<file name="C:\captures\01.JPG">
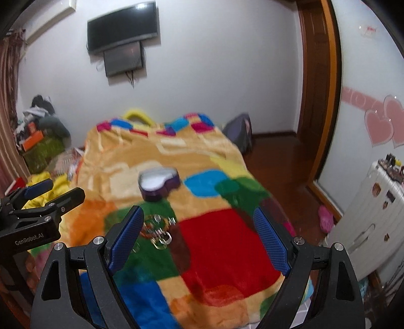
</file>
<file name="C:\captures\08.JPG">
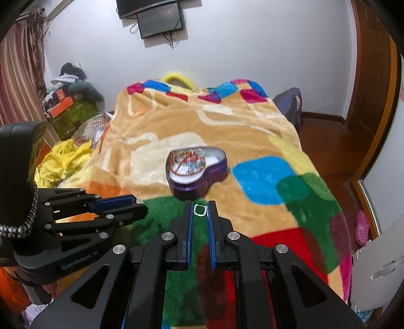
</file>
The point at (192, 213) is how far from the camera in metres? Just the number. 0.10
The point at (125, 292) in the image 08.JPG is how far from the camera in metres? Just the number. 0.05
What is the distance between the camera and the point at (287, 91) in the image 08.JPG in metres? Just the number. 1.13
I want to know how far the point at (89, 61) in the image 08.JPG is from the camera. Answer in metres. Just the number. 1.11
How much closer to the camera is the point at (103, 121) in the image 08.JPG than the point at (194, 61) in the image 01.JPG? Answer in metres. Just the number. 0.33
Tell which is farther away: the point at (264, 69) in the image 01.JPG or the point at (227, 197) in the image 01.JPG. point at (264, 69) in the image 01.JPG
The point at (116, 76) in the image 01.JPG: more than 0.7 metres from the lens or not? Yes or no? Yes.
